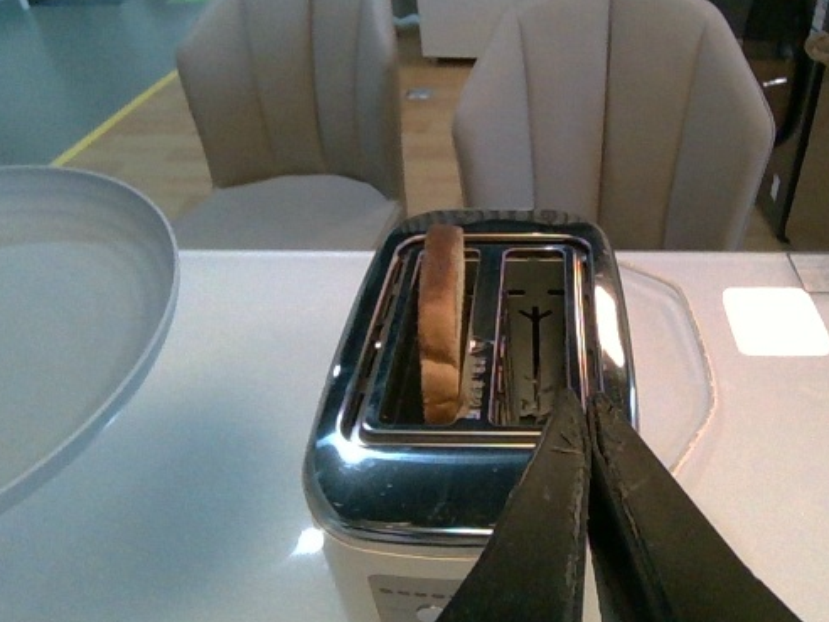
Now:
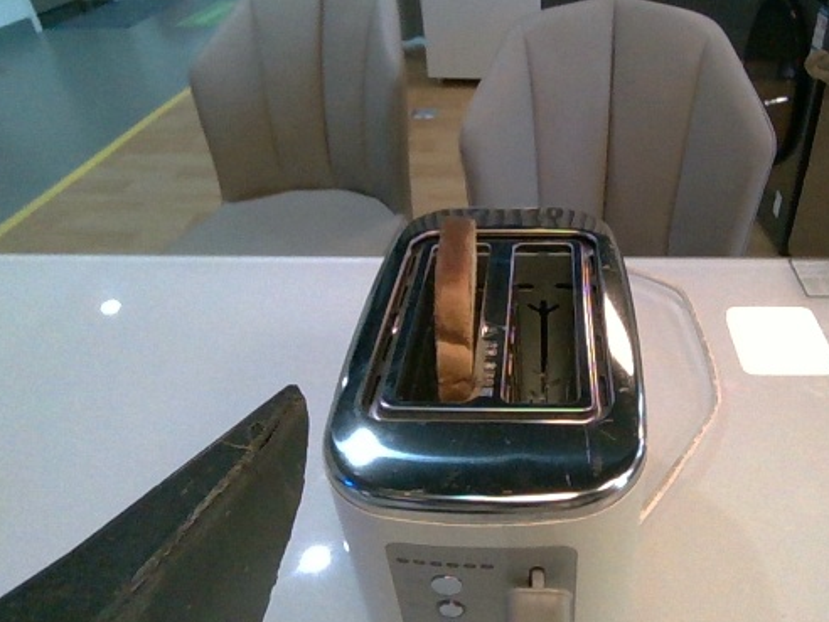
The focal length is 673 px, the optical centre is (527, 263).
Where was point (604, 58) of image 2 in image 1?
[600, 42]
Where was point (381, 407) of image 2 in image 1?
[363, 429]
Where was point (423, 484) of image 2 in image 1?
[407, 516]
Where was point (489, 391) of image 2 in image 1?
[476, 413]
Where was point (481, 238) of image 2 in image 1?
[469, 243]
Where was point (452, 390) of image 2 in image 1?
[438, 409]
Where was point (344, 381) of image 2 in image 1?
[325, 400]
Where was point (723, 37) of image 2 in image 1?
[722, 20]
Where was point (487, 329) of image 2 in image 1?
[475, 344]
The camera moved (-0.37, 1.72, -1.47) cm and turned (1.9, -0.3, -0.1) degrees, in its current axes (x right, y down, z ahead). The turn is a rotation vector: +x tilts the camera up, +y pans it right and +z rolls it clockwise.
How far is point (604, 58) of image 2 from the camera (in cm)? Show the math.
In image 1: (600, 42)
Lens distortion: small
With the camera's turn undone = (600, 42) rotated by (-1.9, 0.3, 0.1) degrees = (603, 66)
Parallax in y = 66 - 58 = 8 px, too small to triangulate
Depth by eye ≈ 110.7 cm
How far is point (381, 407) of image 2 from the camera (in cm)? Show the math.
In image 1: (363, 429)
Lens distortion: small
With the camera's turn undone = (363, 429) rotated by (-1.9, 0.3, 0.1) degrees = (365, 452)
Parallax in y = 452 - 407 = 45 px
Pixels from centre = 452 - 263 = 189 px
Depth = (focal length × move down - pixels from centre × move ahead) / parallax = (673 × 1.72 - 189 × (-1.47)) / 45 = (1157.56 - (-277.83)) / 45 = 1435.39 / 45 = 31.9 cm
